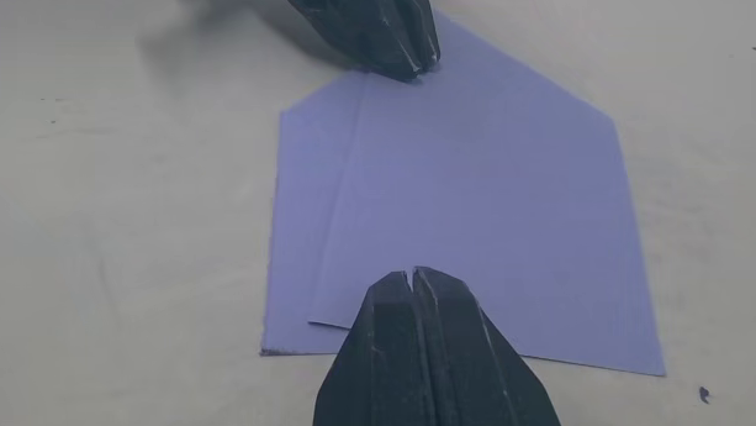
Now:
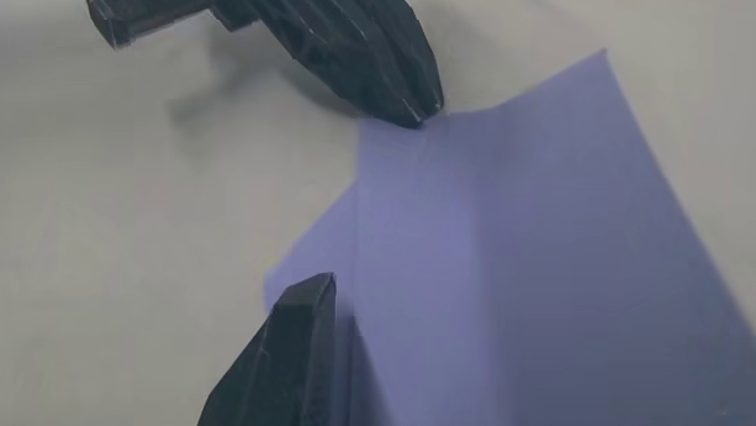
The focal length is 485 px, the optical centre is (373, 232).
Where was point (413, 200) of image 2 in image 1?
[432, 137]
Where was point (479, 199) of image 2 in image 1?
[489, 141]
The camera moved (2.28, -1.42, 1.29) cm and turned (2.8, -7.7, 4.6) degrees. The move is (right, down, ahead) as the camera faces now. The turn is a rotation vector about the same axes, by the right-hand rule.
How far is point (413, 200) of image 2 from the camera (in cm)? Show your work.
In image 1: (432, 137)
Lens distortion: small
Without the rotation = (432, 137) rotated by (-2.8, 7.7, -4.6) degrees = (492, 152)
Parallax in x = 492 - 413 = 79 px
Pixels from centre = 492 - 373 = 119 px
Depth = (focal length × move right - pixels from centre × move ahead) / parallax = (485 × 2.28 - 119 × 1.29) / 79 = (1105.8 - 153.51) / 79 = 952.29 / 79 = 12.1 cm
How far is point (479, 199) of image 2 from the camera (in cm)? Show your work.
In image 1: (489, 141)
Lens distortion: small
Without the rotation = (489, 141) rotated by (-2.8, 7.7, -4.6) degrees = (552, 150)
Parallax in x = 552 - 479 = 73 px
Pixels from centre = 552 - 373 = 179 px
Depth = (focal length × move right - pixels from centre × move ahead) / parallax = (485 × 2.28 - 179 × 1.29) / 73 = (1105.8 - 230.91) / 73 = 874.89 / 73 = 12.0 cm
